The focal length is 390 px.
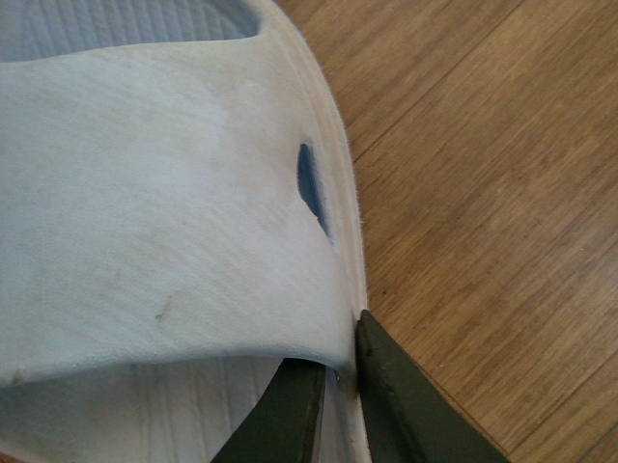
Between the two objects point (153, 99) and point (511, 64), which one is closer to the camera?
point (153, 99)

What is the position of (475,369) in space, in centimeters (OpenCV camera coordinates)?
(5.1, 4.1, 11.6)

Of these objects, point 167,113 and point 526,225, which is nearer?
point 167,113

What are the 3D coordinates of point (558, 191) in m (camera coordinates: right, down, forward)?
(0.079, -0.014, 0.121)

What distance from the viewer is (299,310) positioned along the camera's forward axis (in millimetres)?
73

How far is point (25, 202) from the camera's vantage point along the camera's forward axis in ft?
0.23

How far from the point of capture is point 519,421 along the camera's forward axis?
11.5 centimetres

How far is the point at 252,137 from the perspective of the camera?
79mm

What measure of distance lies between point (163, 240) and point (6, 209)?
0.099ft

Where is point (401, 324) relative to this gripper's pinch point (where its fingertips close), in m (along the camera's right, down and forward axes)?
(0.020, 0.004, 0.017)

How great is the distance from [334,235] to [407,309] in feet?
0.12

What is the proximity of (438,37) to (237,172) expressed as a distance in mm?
90

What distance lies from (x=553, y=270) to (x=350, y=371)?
7.9cm

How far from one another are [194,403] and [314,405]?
0.219 feet

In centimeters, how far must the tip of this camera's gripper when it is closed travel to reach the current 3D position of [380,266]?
2.6

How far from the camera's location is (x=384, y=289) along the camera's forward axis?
0.12 metres

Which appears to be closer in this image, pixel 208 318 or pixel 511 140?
pixel 208 318

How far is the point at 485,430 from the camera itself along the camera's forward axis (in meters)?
0.12

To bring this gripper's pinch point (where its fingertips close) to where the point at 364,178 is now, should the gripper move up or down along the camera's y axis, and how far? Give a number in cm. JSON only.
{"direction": "up", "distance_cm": 4.0}

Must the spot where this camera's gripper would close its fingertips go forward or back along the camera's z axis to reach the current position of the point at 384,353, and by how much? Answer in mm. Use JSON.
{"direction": "back", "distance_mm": 23}

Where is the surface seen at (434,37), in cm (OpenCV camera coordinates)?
(4.0, -6.4, 12.2)

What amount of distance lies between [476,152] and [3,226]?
0.401ft

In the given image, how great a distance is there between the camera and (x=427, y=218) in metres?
0.12

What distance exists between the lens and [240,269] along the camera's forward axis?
2.68 inches

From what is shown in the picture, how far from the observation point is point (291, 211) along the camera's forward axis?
7.8cm
